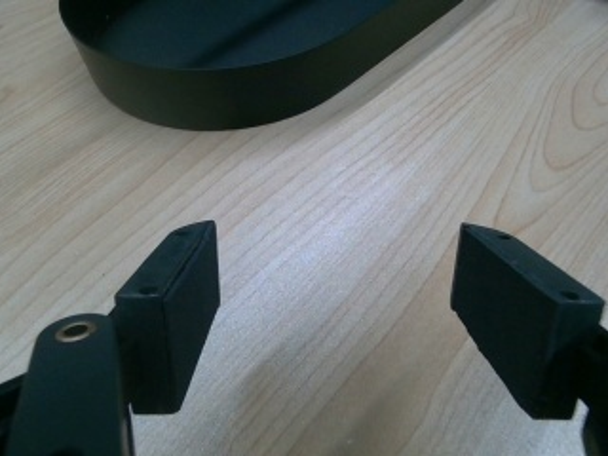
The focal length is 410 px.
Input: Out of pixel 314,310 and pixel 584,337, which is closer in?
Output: Pixel 584,337.
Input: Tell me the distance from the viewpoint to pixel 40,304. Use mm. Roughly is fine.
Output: 135 mm.
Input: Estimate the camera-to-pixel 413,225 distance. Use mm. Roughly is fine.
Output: 151 mm.
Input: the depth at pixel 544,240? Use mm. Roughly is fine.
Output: 146 mm.
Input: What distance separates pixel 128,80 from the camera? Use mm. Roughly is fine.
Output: 169 mm.
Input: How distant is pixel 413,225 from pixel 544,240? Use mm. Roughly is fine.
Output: 45 mm.
